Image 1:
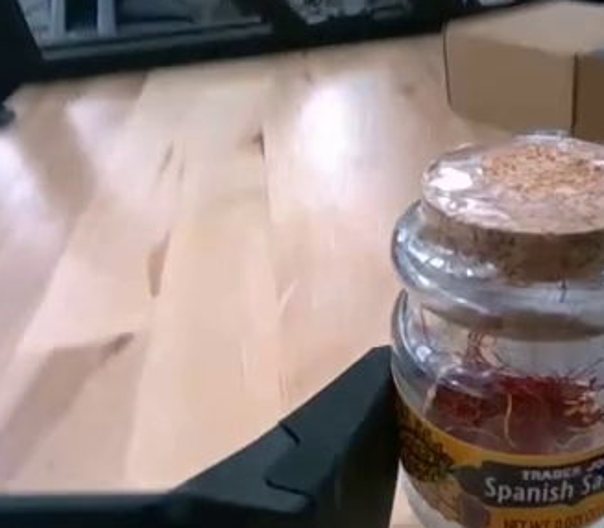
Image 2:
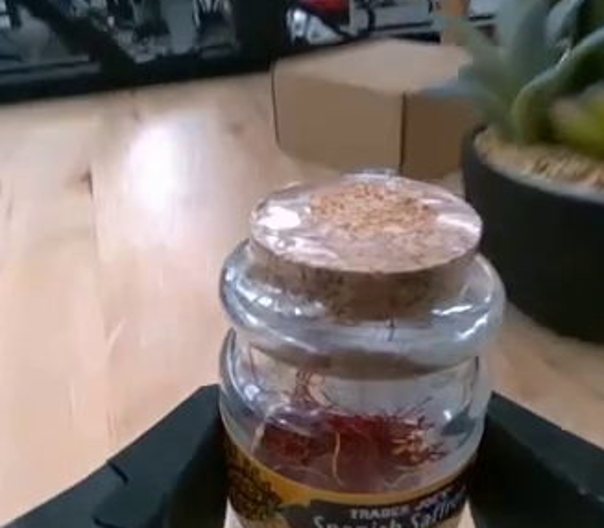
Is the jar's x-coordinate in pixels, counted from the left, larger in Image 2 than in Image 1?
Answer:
no
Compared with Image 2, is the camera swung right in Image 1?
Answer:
no
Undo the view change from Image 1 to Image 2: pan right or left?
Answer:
left
